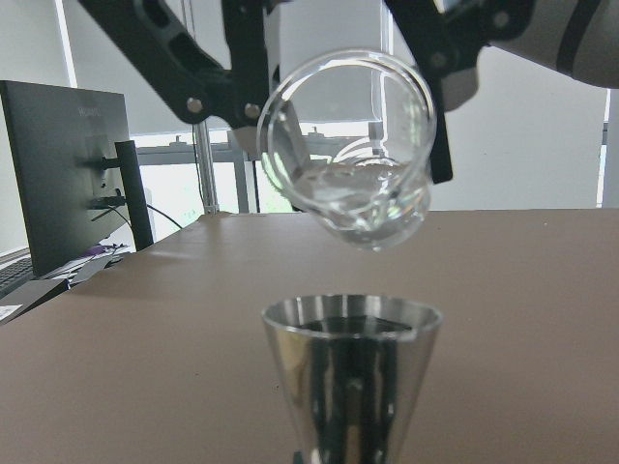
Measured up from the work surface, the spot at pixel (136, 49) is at 29.0 centimeters.
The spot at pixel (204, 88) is 27.7 centimeters above the work surface.
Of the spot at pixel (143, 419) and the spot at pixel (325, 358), the spot at pixel (143, 419) is lower.
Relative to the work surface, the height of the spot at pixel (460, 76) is 27.5 centimeters.
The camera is 26.8 centimeters above the work surface.
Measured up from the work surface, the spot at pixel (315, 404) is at 15.6 centimeters.
